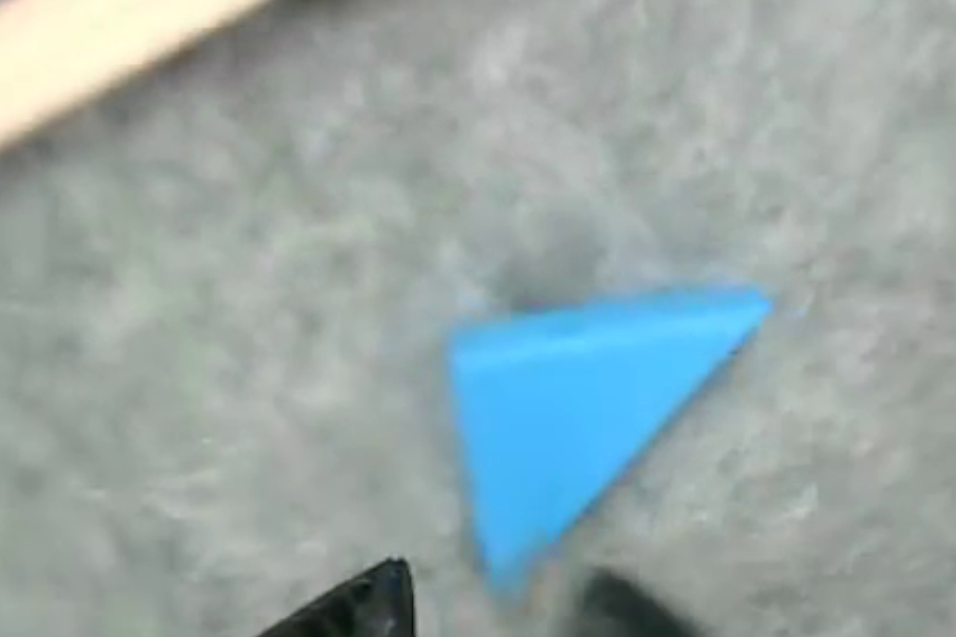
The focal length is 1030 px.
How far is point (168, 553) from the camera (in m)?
0.136
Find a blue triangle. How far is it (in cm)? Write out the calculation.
Location: (575, 410)
Edges: (499, 320), (640, 451)
Apparent size = sqrt((640 - 499)**2 + (451 - 320)**2) = 192 px
True size ~ 2.2 cm
Distance = focal length * true size / apparent size = 1030 * 2.2 / 192 = 11.8 cm
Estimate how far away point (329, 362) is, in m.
0.123
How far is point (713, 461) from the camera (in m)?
0.128
